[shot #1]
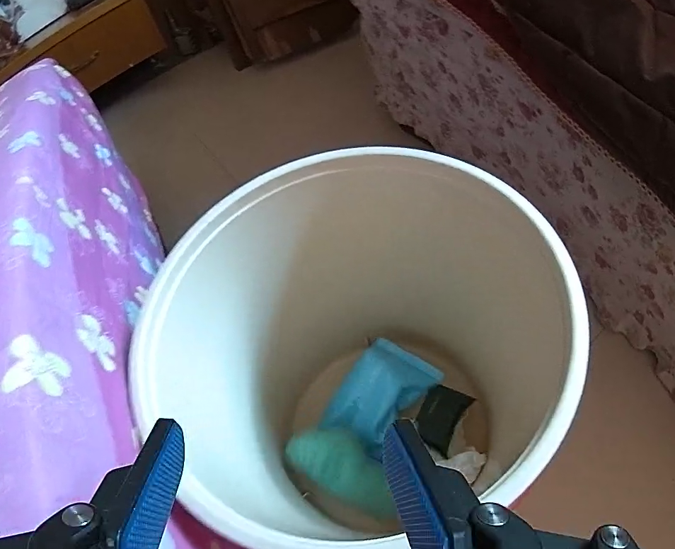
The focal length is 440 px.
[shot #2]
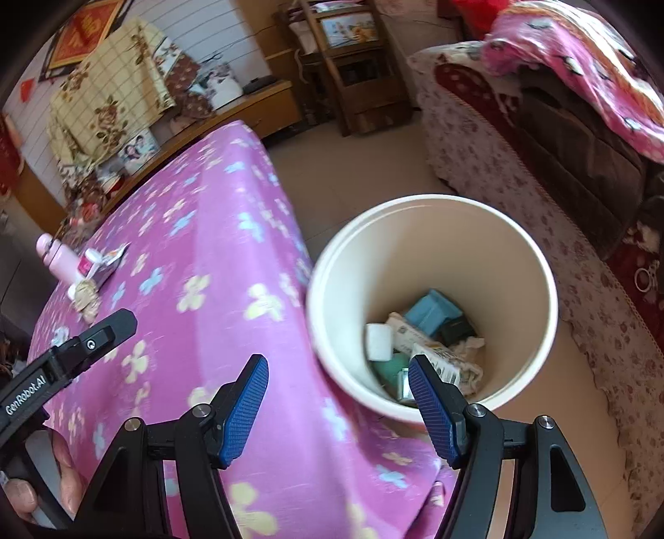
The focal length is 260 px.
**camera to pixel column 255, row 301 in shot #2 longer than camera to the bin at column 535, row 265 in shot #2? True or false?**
False

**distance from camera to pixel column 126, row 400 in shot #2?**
6.6 inches

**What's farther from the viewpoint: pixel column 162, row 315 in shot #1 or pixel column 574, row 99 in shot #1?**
Pixel column 574, row 99 in shot #1

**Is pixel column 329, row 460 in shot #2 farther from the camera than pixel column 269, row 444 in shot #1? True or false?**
False

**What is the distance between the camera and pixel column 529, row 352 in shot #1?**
11.2 inches

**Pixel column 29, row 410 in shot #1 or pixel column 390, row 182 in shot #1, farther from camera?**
Pixel column 390, row 182 in shot #1

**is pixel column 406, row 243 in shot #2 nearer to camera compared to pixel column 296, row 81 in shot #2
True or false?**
True

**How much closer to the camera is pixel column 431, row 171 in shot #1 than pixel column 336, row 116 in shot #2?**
32.9 inches

